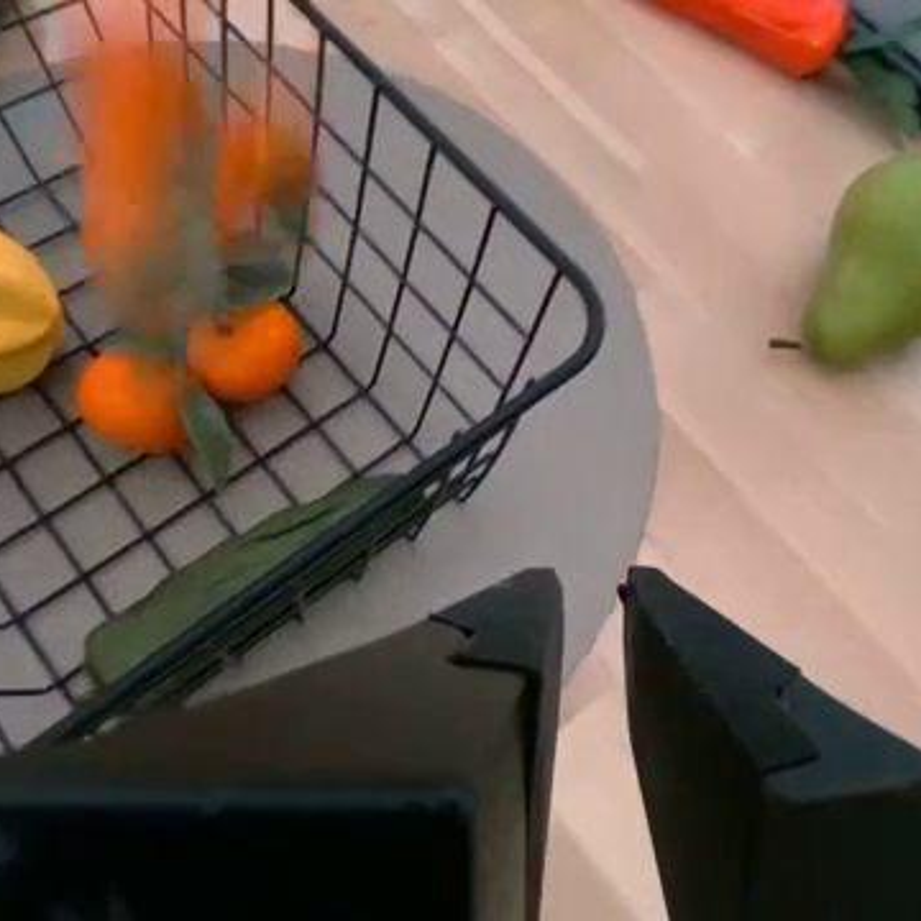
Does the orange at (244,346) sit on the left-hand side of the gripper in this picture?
Yes
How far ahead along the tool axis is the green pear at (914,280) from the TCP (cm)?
The forward distance from the fingertips along the gripper's pointing direction to the green pear at (914,280) is 26.4 centimetres.
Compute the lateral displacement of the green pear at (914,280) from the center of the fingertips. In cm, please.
The horizontal offset in the image from the tool tip to the green pear at (914,280) is 16.4 centimetres right.
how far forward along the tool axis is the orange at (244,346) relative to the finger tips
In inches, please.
Ignoring sideways offset, the orange at (244,346) is ahead of the fingertips along the tool axis by 8.7 inches.
